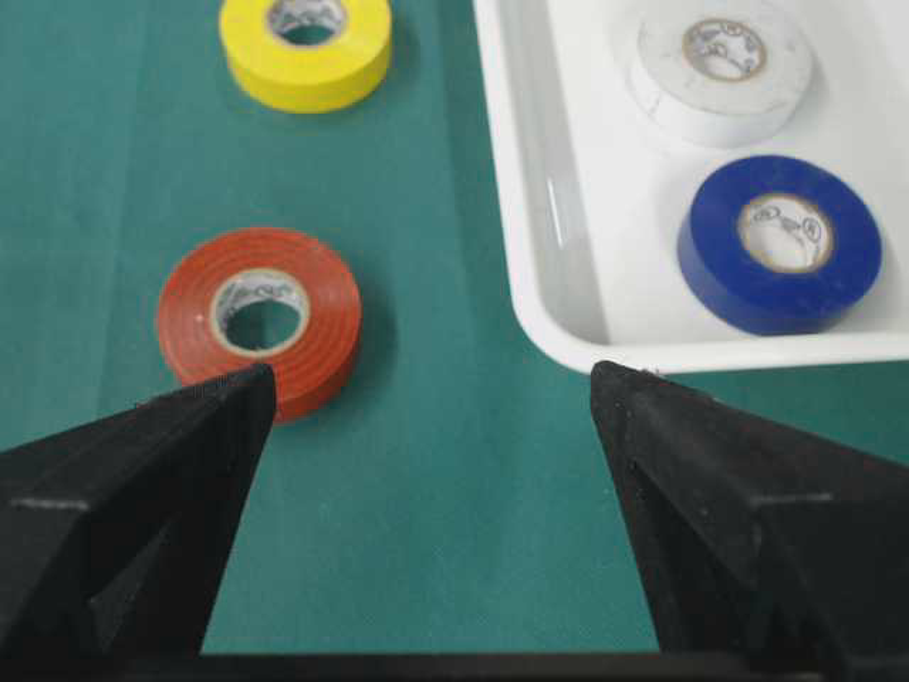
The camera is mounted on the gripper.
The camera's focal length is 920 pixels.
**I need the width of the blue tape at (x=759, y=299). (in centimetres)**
about 7.2 centimetres

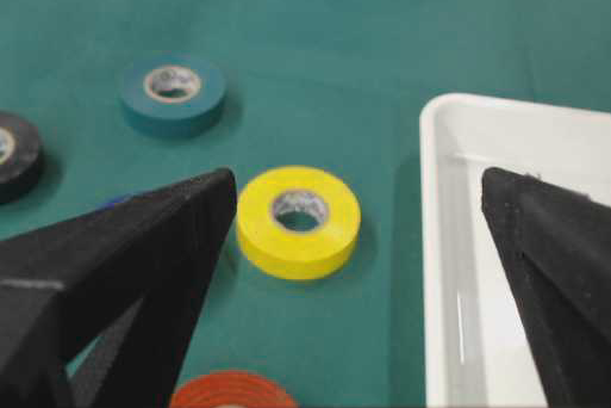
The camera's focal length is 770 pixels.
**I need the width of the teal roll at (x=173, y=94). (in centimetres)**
about 6.5 centimetres

